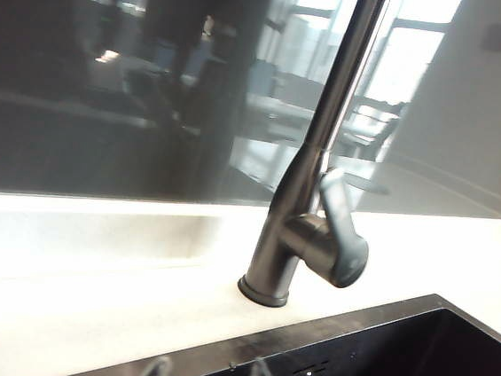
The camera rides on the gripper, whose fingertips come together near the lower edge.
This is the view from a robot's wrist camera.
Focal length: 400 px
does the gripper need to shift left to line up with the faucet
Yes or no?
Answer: No
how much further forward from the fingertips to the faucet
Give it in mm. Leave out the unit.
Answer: 207
